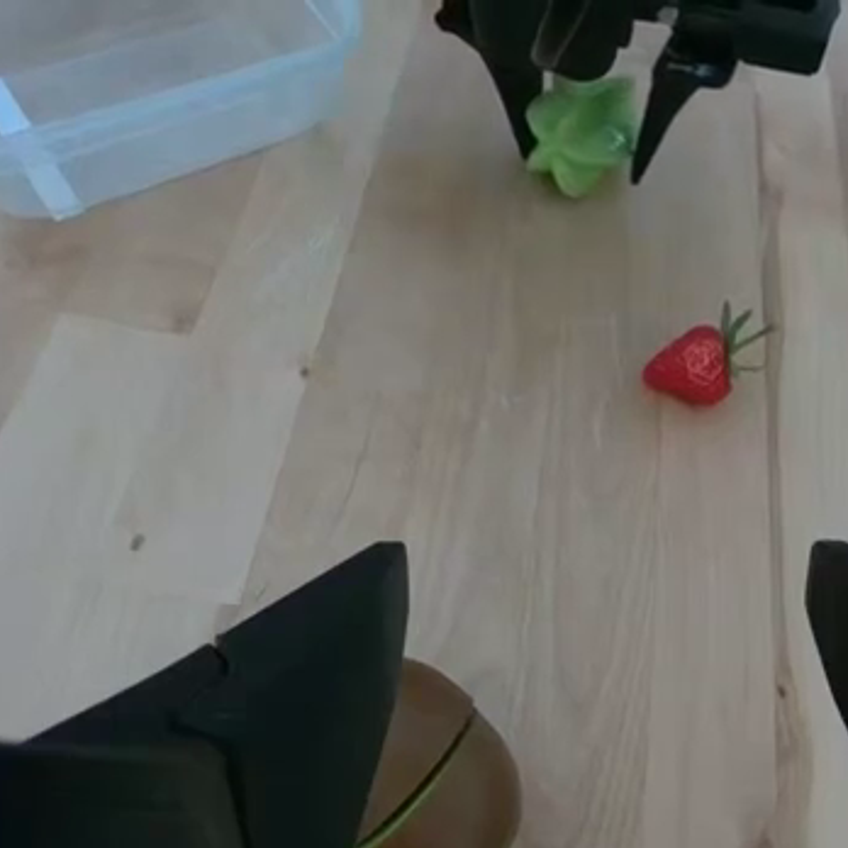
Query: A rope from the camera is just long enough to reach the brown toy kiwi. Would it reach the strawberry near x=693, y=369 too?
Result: No.
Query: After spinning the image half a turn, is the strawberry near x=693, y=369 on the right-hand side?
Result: No.
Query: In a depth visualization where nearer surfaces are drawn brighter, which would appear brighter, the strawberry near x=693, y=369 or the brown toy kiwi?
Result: The brown toy kiwi.
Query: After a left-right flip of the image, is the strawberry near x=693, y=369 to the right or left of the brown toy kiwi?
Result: Left.
